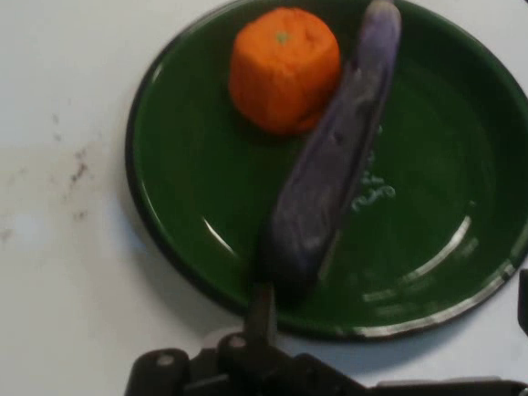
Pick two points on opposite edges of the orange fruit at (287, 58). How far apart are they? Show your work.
Actual size ≈ 6.7 cm
Endpoints: (252, 122), (312, 13)
Apparent size = √((312 − 252)² + (122 − 13)²) = 124 px
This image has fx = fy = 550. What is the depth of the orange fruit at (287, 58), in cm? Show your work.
Distance = focal length × actual size ÷ apparent size = 550 × 6.7 ÷ 124 = 29.7 cm
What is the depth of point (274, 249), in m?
0.25
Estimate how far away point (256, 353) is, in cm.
12.2
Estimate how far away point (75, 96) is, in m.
0.33
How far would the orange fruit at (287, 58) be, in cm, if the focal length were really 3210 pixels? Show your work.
Distance = focal length × actual size ÷ apparent size = 3210 × 6.7 ÷ 124 = 173.4 cm
